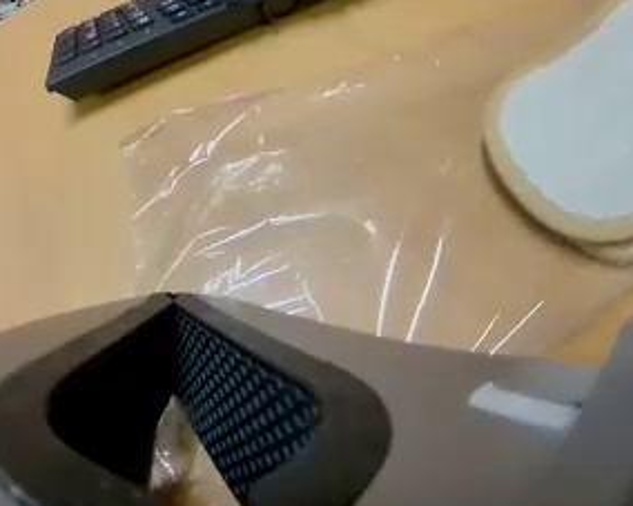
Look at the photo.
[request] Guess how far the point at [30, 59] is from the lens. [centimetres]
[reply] 20.5 centimetres
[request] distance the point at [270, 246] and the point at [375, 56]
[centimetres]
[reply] 13.0 centimetres
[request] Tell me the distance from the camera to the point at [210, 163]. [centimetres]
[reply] 14.2 centimetres
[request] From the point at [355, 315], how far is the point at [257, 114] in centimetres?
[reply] 10.4 centimetres
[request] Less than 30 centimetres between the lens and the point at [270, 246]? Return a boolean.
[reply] true
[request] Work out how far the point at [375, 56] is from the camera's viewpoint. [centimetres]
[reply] 17.8 centimetres
